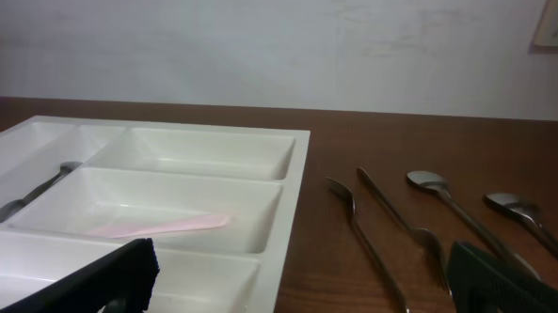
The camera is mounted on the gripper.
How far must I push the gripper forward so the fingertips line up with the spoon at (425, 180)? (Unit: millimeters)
roughly 277 millimeters
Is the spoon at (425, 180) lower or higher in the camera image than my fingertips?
higher
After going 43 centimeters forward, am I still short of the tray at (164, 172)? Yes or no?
no
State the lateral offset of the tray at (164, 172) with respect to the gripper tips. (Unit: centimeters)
left: 15.5 centimeters
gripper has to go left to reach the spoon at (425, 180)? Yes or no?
no
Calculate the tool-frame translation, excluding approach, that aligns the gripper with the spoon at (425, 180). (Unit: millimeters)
right: 167 millimeters, then down: 143 millimeters
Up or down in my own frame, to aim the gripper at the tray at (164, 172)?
down
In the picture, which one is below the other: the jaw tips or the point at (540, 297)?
the point at (540, 297)
